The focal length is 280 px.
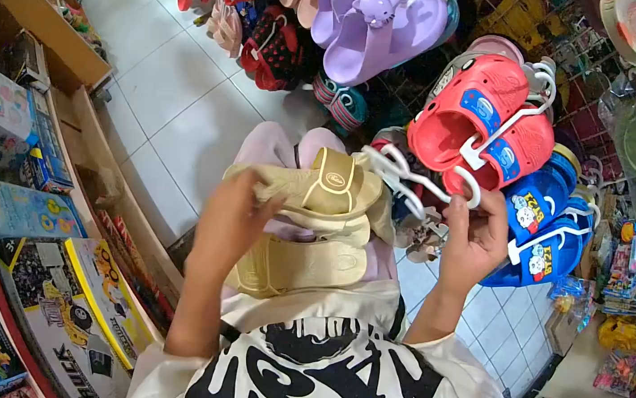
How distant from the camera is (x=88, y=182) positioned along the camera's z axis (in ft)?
2.043

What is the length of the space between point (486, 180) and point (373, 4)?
0.881 ft

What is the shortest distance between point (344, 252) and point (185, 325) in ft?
0.825

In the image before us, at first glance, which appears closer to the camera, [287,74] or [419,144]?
[419,144]

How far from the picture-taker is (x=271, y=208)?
1.035 feet

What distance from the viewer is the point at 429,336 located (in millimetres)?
290

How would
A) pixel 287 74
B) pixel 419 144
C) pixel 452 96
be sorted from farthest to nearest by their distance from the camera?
pixel 287 74
pixel 419 144
pixel 452 96

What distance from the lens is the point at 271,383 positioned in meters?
0.205

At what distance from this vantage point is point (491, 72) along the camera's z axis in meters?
0.243

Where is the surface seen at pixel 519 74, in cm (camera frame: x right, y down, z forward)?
(24.0, -14.4, 23.4)

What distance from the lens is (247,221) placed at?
28.2cm

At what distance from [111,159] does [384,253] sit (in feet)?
2.875

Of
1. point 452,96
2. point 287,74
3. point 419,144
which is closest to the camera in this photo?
point 452,96

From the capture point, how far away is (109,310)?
0.323 m

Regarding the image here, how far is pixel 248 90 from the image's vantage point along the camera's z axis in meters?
1.020

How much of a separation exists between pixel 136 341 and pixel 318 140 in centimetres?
48.5

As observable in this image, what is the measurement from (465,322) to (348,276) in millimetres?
976

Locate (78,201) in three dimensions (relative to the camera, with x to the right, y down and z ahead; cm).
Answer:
(-50.2, 0.3, 41.6)

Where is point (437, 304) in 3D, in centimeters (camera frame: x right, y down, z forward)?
(13.4, 11.6, 27.0)

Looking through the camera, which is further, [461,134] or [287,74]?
[287,74]

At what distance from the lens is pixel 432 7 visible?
283mm

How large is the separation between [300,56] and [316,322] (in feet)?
2.147

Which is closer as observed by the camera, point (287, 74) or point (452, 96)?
point (452, 96)
